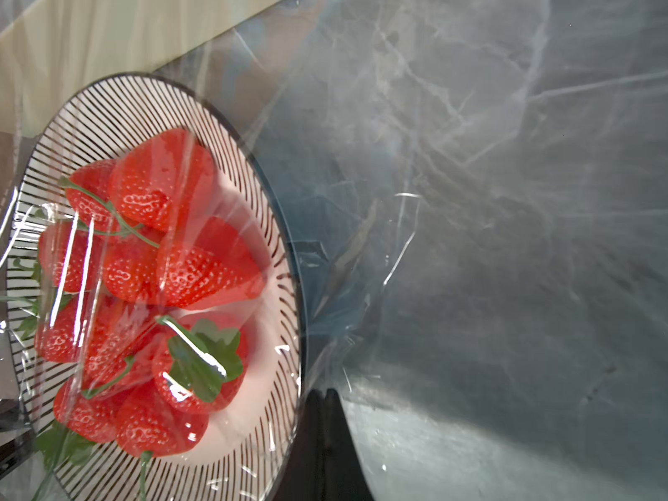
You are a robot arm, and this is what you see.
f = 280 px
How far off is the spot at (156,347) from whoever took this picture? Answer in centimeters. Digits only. 11.8
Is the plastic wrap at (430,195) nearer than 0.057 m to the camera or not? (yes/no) no
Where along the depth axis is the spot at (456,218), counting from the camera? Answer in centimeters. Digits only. 11.0
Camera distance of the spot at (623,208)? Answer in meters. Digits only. 0.093
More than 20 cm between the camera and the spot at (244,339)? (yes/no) no
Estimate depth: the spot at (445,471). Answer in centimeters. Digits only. 11.6
